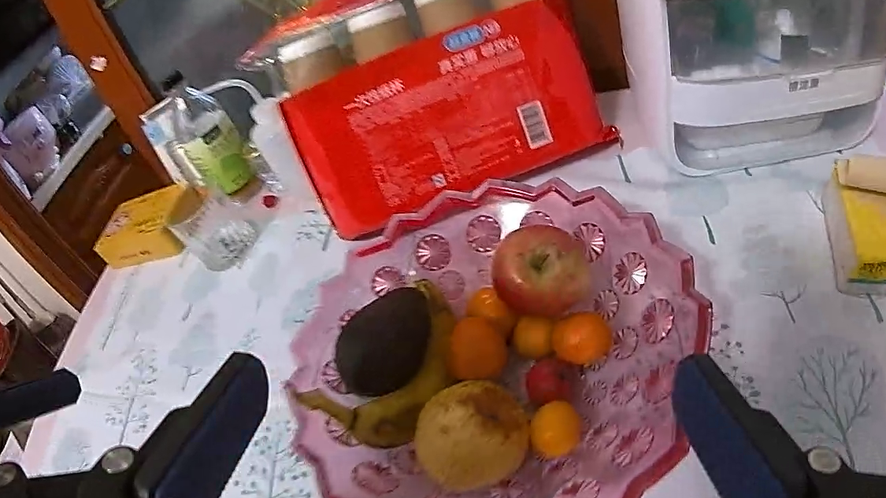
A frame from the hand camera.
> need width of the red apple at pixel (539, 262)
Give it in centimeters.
Roughly 6.3 cm.
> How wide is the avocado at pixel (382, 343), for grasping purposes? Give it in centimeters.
7.0 cm, roughly.
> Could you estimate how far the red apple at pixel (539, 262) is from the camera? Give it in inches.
Maybe 11.8 in.
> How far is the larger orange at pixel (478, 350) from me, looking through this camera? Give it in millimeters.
Approximately 298 mm.
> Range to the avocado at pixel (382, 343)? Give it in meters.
That's 0.296 m.
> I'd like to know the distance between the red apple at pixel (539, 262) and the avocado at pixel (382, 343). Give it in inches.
approx 4.4 in
